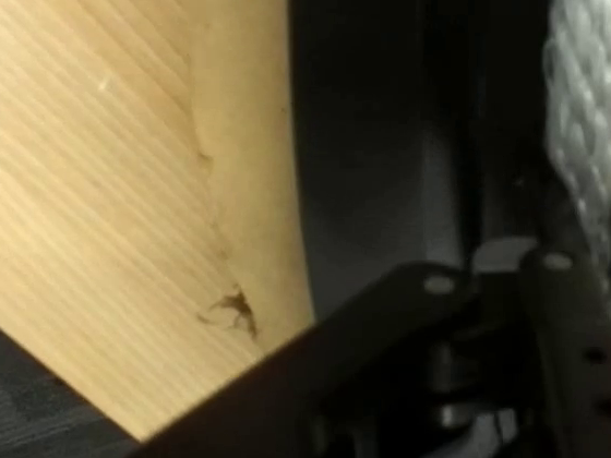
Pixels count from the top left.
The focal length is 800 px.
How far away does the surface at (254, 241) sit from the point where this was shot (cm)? around 22.0 centimeters
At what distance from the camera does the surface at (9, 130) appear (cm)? around 22.1 centimeters
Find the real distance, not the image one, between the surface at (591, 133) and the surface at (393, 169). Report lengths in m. around 0.048 meters
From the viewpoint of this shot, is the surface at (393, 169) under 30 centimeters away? yes
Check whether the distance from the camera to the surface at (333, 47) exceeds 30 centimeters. no
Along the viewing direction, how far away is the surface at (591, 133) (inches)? around 5.7 inches
